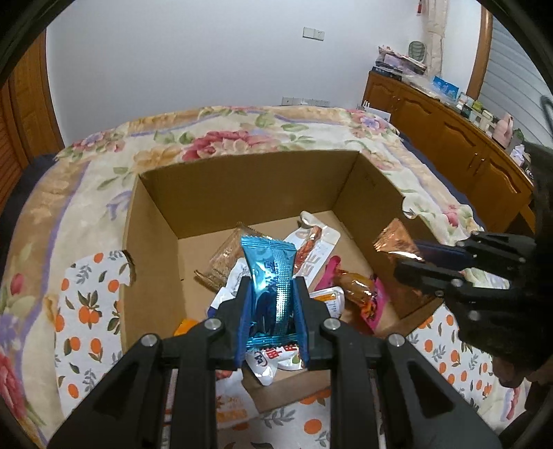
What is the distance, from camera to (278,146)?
1.892 ft

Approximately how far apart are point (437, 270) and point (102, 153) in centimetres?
77.4

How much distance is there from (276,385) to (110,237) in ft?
1.194

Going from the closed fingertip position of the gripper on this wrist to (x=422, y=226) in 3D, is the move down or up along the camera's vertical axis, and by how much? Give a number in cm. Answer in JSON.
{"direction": "up", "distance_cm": 3.8}

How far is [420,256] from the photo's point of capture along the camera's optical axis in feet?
0.418

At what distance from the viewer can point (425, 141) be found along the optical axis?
43.58 inches

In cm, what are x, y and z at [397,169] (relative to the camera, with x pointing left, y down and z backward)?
(-40.1, -19.8, -59.1)

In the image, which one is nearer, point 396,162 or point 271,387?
point 271,387

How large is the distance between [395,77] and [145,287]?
6.365 feet

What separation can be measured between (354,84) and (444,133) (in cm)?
92.6

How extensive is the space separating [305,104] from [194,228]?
166.0 centimetres

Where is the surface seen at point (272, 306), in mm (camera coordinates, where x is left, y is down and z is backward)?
(1, 43, -113)

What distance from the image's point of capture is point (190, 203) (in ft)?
0.852

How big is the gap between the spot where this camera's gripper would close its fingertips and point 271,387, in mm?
122

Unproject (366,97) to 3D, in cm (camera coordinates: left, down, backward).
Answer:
(-83.7, -120.0, -152.6)

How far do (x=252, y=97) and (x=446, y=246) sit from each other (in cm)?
163.2

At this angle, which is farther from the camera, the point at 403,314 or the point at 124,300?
the point at 403,314

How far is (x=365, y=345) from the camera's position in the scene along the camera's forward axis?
2.70 inches

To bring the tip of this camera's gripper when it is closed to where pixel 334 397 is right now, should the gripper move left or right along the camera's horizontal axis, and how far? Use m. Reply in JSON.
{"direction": "right", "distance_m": 0.019}

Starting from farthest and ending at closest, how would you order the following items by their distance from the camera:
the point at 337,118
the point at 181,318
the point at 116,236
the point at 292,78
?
1. the point at 292,78
2. the point at 337,118
3. the point at 116,236
4. the point at 181,318

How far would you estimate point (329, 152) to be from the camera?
0.276 meters

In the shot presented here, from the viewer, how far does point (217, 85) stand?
1.213m

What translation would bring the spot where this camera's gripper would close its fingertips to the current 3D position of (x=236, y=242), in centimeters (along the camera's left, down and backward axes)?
(5.1, -1.7, -15.2)

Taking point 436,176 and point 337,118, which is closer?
point 436,176

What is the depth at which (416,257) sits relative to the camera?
0.127m

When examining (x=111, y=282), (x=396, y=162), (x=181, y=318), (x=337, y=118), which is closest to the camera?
(x=181, y=318)

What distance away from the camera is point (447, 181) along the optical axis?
0.630m
